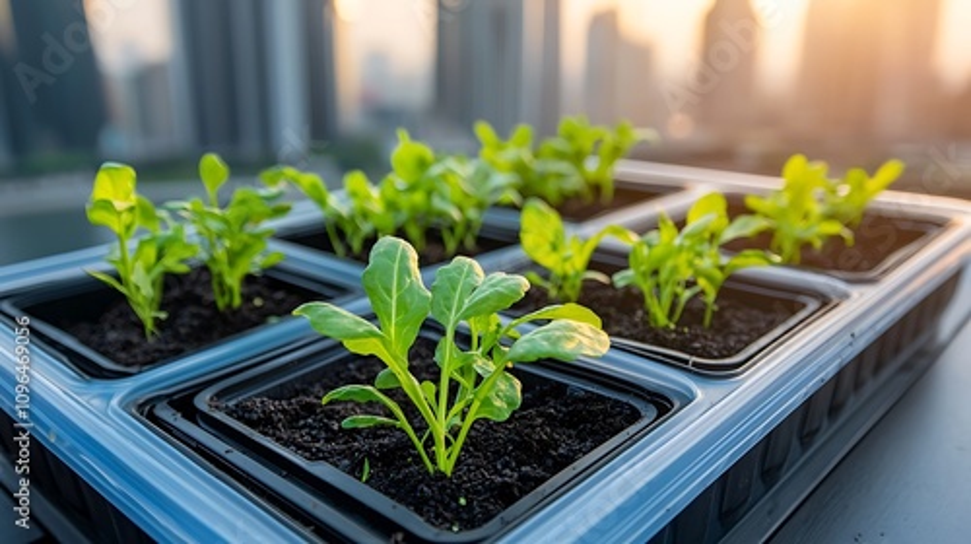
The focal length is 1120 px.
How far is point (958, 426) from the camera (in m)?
0.37
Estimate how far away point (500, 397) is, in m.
0.27
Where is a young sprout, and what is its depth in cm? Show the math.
Position in the image: (453, 358)
Endpoints: (294, 311), (604, 350)
Apparent size = sqrt((604 - 294)^2 + (350 - 311)^2) = 312 px
True size: about 7.7 cm
Distance from the camera = focal length * true size / apparent size = 1120 * 7.7 / 312 = 27.6 cm
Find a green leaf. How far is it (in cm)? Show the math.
Position in the image: (397, 292)
Endpoints: (387, 238), (406, 356)
Apparent size = sqrt((406 - 387)^2 + (356 - 238)^2) = 120 px
True size: about 2.9 cm
Distance from the camera = focal length * true size / apparent size = 1120 * 2.9 / 120 = 27.1 cm
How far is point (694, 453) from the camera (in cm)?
27.6
